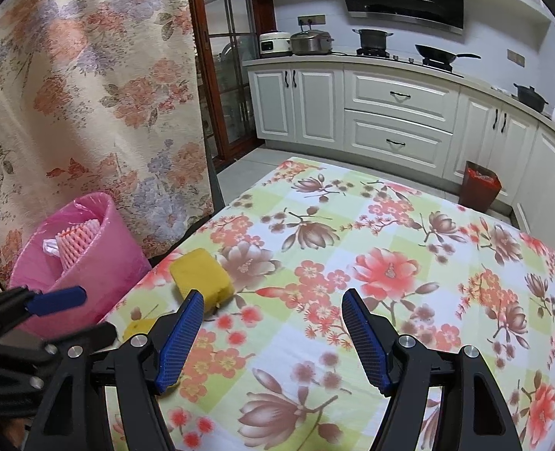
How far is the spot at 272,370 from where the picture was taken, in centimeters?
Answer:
17.5 cm.
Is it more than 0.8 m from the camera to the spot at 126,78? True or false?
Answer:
False.
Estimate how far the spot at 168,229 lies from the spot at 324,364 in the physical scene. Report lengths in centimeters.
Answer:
48.7 cm.
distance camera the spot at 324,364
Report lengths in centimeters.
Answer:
17.4 cm.
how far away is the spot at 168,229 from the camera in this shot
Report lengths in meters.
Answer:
0.537 m.
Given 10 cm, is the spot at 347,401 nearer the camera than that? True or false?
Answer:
False.
